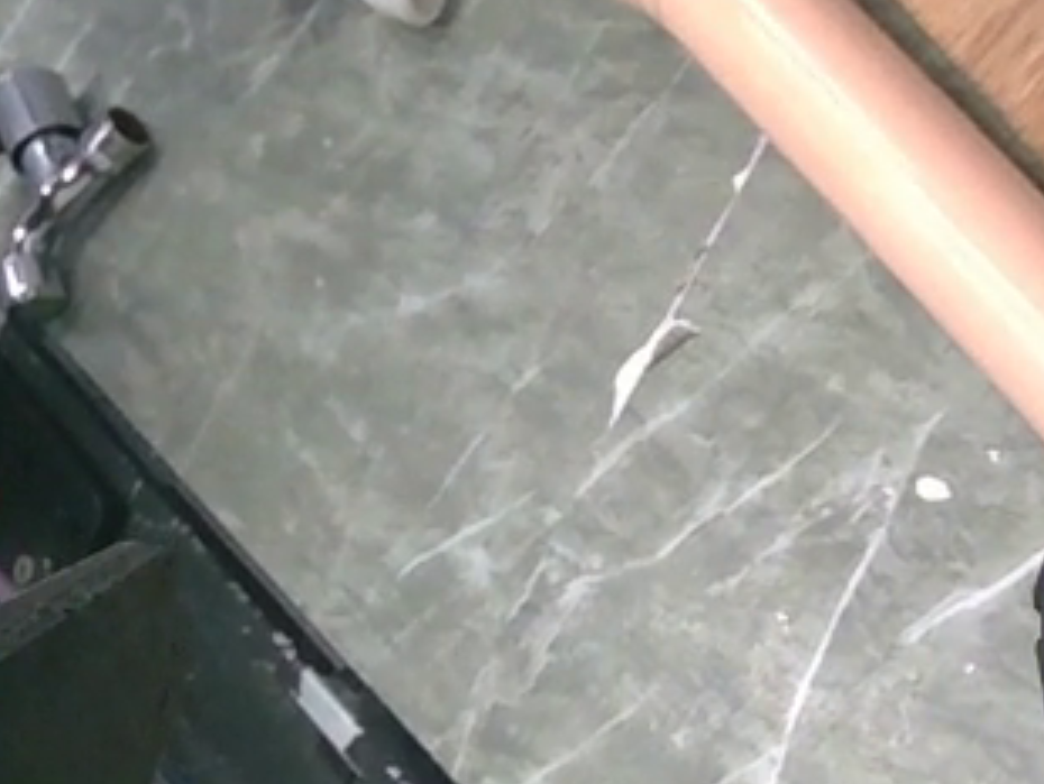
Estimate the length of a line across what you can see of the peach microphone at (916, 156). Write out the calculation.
Physical size ≈ 3.2 cm
Opposite edges: (849, 223), (961, 112)
Size in the image = √((961 − 849)² + (223 − 112)²) = 158 px
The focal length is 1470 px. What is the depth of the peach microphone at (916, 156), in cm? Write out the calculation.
Depth = focal length × physical size / size in the image = 1470 × 3.2 / 158 = 29.8 cm
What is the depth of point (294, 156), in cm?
46.1
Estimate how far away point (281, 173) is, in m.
0.463
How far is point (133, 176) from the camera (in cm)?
51.4
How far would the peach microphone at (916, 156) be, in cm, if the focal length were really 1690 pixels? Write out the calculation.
Depth = focal length × physical size / size in the image = 1690 × 3.2 / 158 = 34.2 cm
